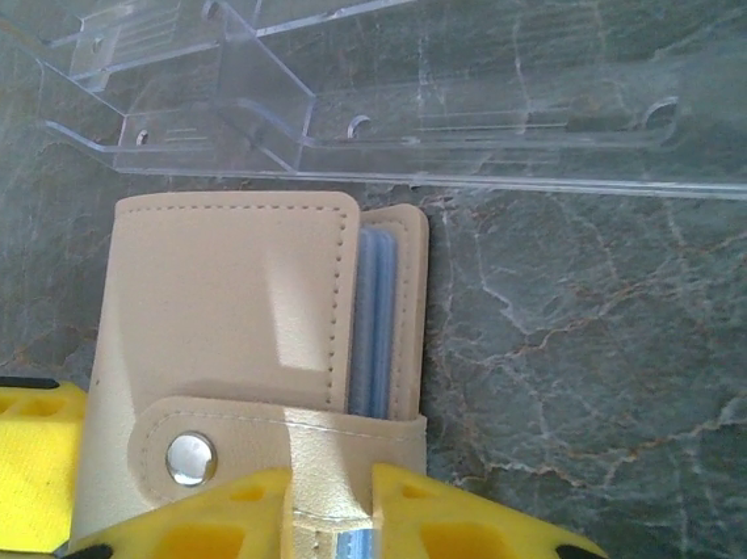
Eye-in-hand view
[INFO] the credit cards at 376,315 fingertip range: 1.3 in
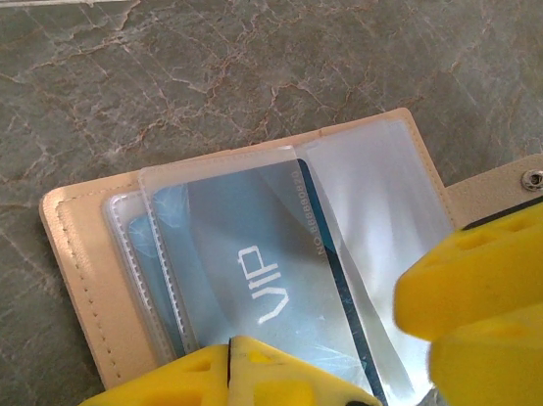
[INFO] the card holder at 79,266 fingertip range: 1.7 in
